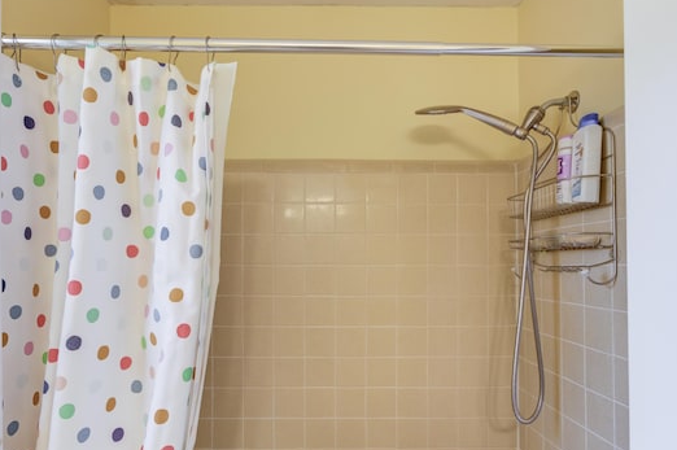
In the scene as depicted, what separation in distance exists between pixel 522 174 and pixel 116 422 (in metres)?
1.56

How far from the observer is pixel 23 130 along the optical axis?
3.38 ft

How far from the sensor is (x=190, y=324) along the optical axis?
3.25ft

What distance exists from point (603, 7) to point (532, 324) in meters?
1.00

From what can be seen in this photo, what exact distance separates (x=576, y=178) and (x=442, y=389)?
95cm

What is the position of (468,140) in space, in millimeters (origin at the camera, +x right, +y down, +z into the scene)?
(507, -328, 1837)

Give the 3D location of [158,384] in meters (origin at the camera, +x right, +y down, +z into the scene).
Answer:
(-0.39, 0.34, 0.97)

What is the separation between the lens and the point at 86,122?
39.9 inches

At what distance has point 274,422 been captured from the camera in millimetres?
1739

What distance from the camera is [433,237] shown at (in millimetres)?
1805

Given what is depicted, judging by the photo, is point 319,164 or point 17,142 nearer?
point 17,142

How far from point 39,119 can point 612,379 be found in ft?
5.13

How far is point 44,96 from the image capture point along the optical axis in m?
1.08

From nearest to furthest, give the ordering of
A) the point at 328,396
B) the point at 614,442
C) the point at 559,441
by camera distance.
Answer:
the point at 614,442
the point at 559,441
the point at 328,396

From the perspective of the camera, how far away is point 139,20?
71.2 inches

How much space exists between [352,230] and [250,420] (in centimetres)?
82

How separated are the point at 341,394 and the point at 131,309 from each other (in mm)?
968

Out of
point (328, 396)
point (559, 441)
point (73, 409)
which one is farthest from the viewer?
point (328, 396)

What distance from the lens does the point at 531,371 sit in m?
1.68

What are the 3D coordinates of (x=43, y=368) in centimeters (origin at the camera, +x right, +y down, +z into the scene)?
(-70, 34, 107)

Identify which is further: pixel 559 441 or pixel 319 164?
pixel 319 164

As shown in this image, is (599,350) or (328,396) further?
(328,396)

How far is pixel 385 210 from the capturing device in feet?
5.92
